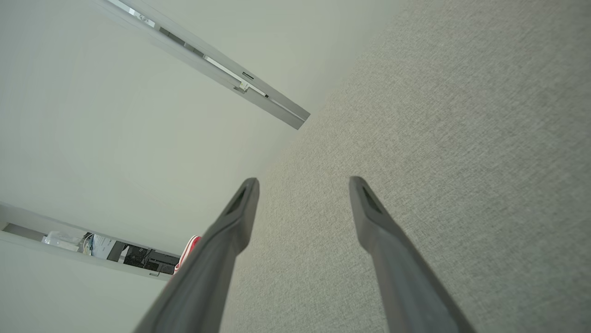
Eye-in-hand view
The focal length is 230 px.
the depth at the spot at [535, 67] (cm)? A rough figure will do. 14 centimetres
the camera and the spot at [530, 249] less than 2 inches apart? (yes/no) no
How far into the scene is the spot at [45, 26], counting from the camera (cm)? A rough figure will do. 57 centimetres
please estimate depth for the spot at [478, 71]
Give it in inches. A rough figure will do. 7 inches
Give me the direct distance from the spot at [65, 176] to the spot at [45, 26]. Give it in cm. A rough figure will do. 56 centimetres
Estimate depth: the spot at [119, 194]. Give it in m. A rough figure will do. 0.94 metres
